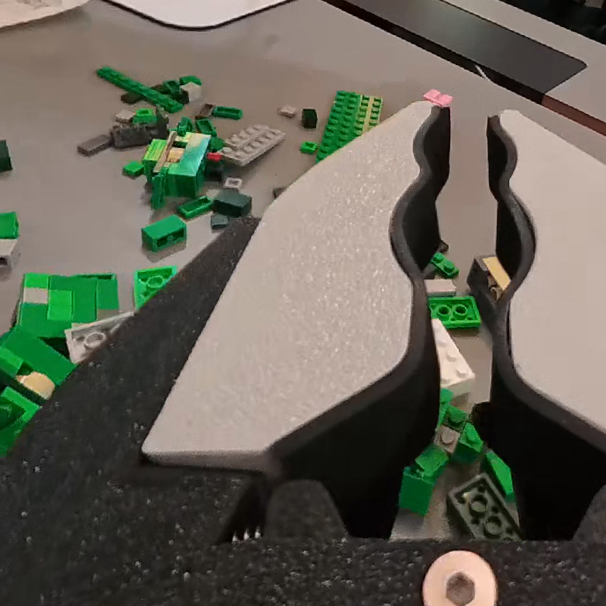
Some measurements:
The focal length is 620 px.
distance the surface at column 109, row 415 to the surface at column 586, row 149 (millimeters) ... 397
depth to the surface at column 594, row 150 (millimeters) ... 389
depth at the surface at column 491, row 490 (millimeters) ... 223
camera depth of the surface at column 459, row 413 (millimeters) ... 237
depth reading for the surface at column 109, row 415 (millimeters) ... 78
more distant: the surface at column 170, row 471 or the surface at column 586, row 149 ... surface at column 586, row 149
